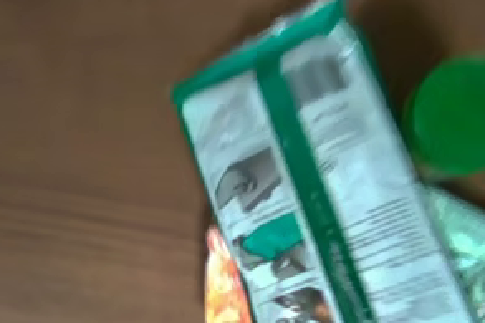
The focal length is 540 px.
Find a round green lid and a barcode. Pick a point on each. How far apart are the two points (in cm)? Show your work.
Round green lid: at (467, 116), depth ~ 30.9 cm
Barcode: at (316, 78), depth ~ 35.6 cm
Gap in the image plane ~ 8.6 cm
Depth gap = 35.6 - 30.9 = 4.7 cm
Straight-line distance = sqrt(gap in the image plane**2 + depth gap**2) = sqrt(8.6**2 + 4.7**2) = 9.8 cm
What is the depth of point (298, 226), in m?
0.343
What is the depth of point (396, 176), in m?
0.330
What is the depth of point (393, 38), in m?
0.397
